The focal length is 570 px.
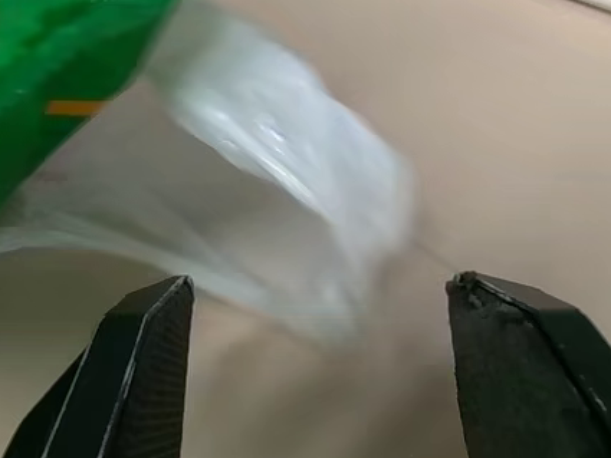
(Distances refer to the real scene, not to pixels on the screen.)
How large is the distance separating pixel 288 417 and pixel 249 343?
0.070 ft

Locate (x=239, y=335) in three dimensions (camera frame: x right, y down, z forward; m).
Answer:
(-0.015, 0.024, 0.129)

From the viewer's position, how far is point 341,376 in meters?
0.120

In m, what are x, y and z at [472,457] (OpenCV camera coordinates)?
(0.025, 0.034, 0.085)

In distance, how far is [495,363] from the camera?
81mm

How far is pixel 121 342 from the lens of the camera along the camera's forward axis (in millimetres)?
69

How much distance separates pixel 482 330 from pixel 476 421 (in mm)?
14

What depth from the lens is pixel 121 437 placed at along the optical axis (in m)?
0.059

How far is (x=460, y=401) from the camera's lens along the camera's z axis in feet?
0.300

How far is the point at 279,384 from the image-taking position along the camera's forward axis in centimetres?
11.9

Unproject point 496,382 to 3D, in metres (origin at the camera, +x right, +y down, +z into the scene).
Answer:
(0.027, 0.022, 0.080)

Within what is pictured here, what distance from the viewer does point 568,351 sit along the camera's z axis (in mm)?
68

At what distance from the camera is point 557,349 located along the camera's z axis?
0.223ft

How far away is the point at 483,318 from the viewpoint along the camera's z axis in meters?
0.088
